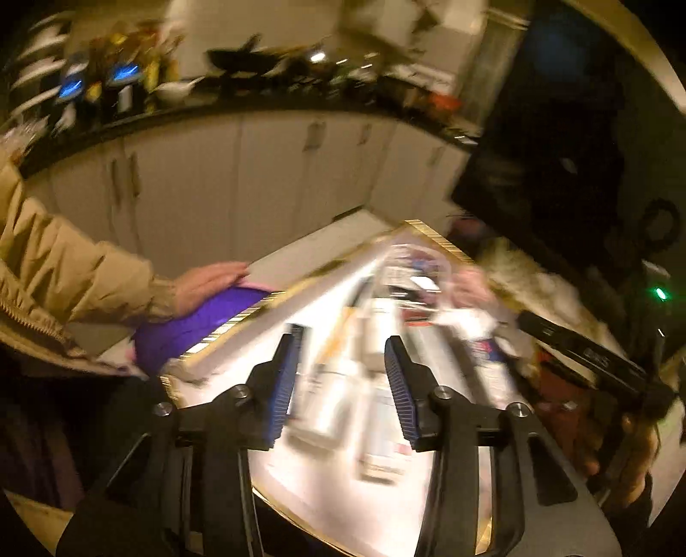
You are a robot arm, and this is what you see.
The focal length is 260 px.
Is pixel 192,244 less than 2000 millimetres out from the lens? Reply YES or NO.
YES
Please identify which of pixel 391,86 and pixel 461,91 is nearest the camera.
pixel 391,86
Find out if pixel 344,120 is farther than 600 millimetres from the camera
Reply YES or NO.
YES
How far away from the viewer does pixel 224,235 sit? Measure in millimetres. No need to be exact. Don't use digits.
nine hundred forty-seven millimetres
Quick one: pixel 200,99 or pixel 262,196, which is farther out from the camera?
pixel 262,196
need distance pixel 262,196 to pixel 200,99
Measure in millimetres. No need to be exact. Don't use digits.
four hundred eighty-one millimetres
